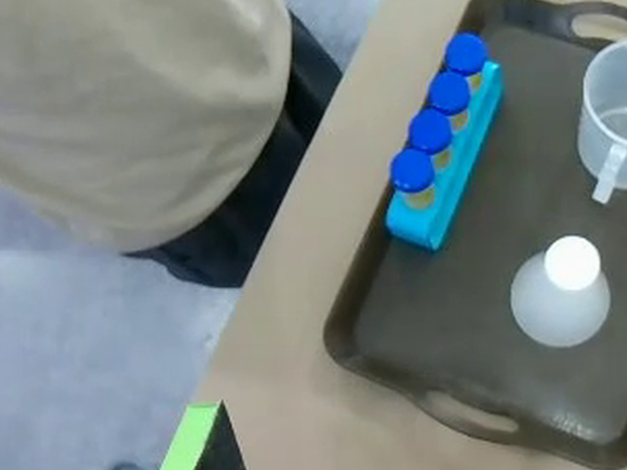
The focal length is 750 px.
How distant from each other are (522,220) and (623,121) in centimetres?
13.7

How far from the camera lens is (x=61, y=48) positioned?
54.8cm

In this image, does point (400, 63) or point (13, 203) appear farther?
point (13, 203)

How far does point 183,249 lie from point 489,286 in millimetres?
395

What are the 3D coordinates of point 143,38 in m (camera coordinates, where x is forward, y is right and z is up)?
(0.610, -0.145, 0.164)

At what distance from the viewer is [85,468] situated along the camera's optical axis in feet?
5.483

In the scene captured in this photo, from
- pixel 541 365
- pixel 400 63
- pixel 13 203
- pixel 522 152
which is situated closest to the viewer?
pixel 541 365

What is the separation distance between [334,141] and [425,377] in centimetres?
24.0

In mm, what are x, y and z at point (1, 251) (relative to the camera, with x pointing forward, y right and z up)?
(1898, -837, -51)

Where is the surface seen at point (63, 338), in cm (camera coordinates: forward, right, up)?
(177.9, -61.9, -25.7)

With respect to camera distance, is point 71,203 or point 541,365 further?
point 71,203

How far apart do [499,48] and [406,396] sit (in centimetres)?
34.3

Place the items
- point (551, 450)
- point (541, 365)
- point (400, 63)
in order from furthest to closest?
1. point (400, 63)
2. point (541, 365)
3. point (551, 450)

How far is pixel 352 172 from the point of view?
0.704 meters

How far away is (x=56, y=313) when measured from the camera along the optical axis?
1.801 meters

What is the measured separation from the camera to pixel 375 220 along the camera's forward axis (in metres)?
0.656

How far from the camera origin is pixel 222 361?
68.5cm

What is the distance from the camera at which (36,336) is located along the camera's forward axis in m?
1.798

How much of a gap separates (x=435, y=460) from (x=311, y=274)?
20.1cm

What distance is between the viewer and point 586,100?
54.3 cm

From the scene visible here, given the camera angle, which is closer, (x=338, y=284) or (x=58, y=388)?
(x=338, y=284)

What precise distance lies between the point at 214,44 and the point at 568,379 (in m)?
0.441

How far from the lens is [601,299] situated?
0.543 meters
